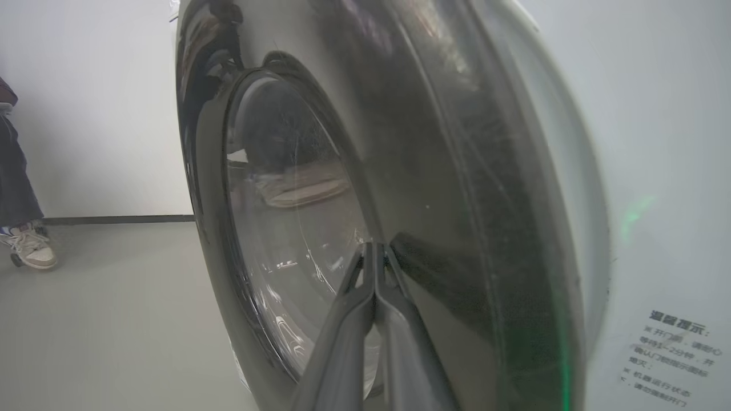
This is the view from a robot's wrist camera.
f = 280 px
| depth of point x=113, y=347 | 67 cm |
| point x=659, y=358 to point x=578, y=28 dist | 14 cm |
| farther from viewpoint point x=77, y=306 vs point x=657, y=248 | point x=77, y=306 |
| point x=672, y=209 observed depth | 10 cm |
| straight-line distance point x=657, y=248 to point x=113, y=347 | 100 cm |
